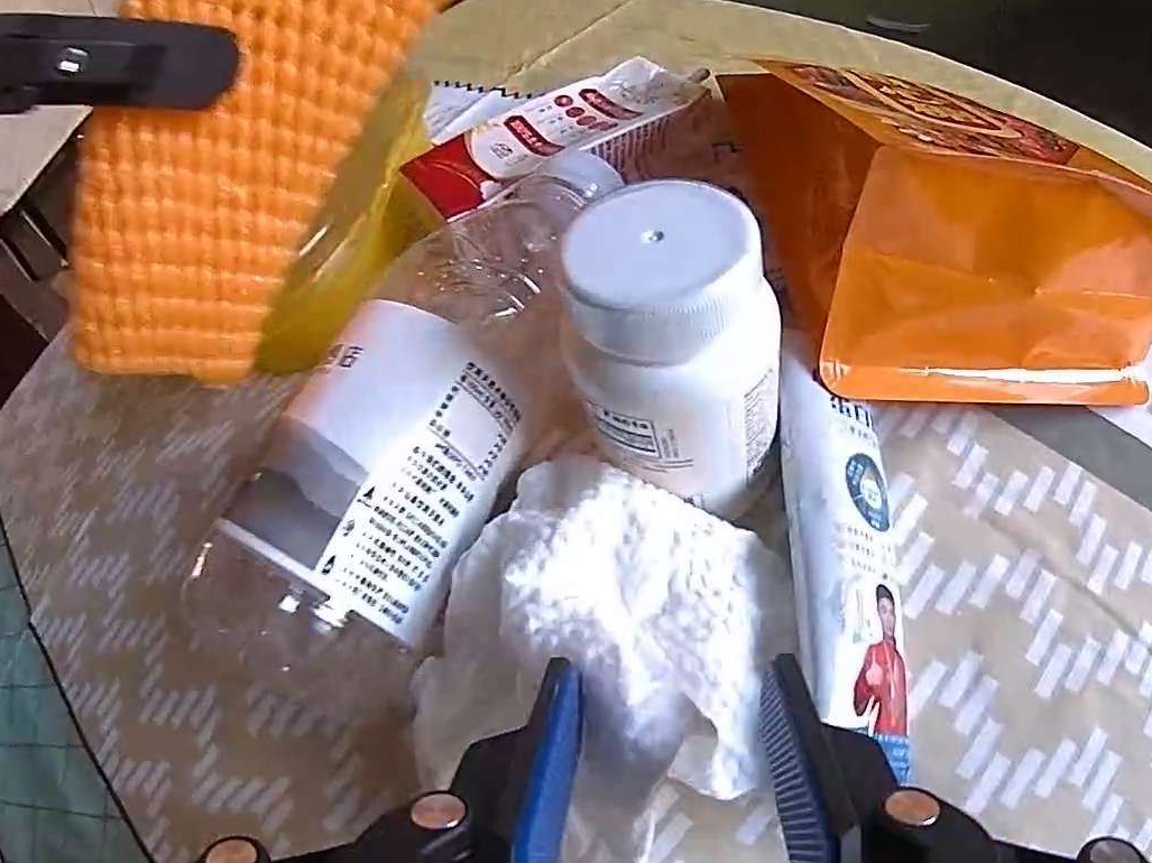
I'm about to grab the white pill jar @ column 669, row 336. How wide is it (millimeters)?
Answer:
44 mm.
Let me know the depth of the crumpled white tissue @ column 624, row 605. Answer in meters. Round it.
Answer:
0.14 m.
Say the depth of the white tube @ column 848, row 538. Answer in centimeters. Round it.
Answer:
15 cm.
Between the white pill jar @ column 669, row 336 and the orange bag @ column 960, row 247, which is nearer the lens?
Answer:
The white pill jar.
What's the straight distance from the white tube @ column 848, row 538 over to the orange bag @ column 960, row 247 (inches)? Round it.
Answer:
3 in.
